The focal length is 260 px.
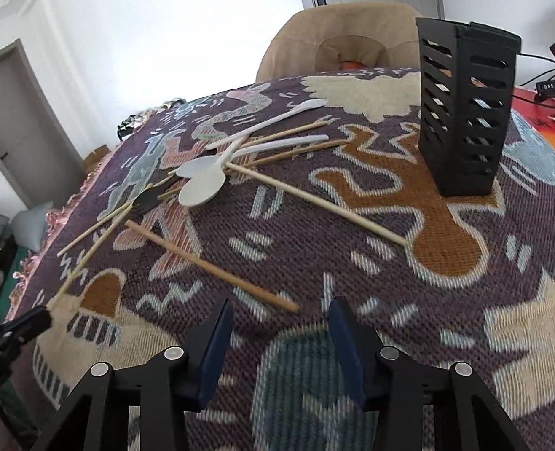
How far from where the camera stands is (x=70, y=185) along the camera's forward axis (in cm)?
202.1

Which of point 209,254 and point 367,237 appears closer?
point 367,237

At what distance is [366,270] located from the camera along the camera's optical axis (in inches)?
5.48

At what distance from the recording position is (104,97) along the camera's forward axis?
5.683 feet

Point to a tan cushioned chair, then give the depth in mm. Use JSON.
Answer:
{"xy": [342, 38], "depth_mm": 549}

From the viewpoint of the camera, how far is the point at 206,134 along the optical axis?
0.34 m

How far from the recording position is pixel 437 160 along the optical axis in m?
0.16

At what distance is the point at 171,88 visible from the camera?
1.67 meters

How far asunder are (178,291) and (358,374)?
0.13 metres

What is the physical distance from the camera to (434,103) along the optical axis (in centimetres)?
14.7

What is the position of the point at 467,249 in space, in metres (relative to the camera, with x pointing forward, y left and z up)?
(0.128, -0.116, -0.013)

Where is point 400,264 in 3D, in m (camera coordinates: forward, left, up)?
(0.136, -0.071, -0.021)

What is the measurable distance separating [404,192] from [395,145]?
0.07 meters

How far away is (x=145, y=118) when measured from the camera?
1.66 metres

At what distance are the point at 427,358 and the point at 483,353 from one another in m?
0.03

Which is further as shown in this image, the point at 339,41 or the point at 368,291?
the point at 339,41

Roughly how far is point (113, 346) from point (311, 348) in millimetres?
136

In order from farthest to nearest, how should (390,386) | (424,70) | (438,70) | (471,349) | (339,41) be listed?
(339,41) → (424,70) → (438,70) → (471,349) → (390,386)

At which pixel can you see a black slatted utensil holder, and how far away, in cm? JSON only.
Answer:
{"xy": [464, 106], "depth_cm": 11.1}
